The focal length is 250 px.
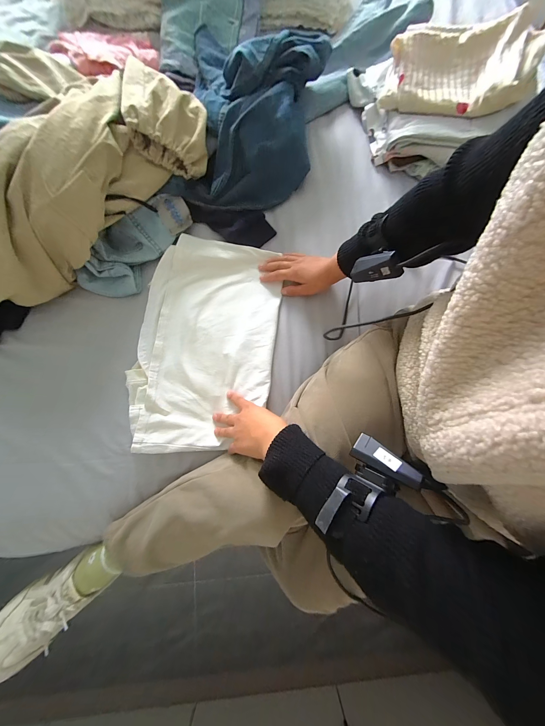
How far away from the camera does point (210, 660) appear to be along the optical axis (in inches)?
28.31

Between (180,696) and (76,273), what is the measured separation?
3.595ft

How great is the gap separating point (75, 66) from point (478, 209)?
81.6cm

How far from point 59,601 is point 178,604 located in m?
0.557

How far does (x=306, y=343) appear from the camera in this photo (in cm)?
49.5

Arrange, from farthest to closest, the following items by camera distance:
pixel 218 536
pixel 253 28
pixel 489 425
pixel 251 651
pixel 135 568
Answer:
pixel 251 651, pixel 253 28, pixel 135 568, pixel 218 536, pixel 489 425

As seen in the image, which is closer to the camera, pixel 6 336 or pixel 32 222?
pixel 32 222

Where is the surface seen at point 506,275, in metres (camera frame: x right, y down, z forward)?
(0.136, -0.051, 0.144)

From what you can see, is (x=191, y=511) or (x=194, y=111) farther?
(x=194, y=111)

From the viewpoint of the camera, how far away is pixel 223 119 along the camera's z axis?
505mm

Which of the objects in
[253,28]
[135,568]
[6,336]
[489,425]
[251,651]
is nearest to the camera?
[489,425]

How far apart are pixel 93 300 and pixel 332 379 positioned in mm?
490

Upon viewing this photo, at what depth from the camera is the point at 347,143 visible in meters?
0.592

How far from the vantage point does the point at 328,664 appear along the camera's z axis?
72.3 centimetres

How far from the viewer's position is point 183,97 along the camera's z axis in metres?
0.482

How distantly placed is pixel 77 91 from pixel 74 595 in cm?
86.7

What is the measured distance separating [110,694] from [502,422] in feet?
3.804

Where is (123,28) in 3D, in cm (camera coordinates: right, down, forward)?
(-40.0, -90.3, 67.1)

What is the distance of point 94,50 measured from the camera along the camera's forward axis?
21.22 inches

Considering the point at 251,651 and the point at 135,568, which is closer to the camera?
the point at 135,568

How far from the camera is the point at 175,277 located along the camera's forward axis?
50.6 cm

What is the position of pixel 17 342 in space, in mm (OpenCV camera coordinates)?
(-483, -38, 472)

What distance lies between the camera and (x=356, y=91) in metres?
0.602
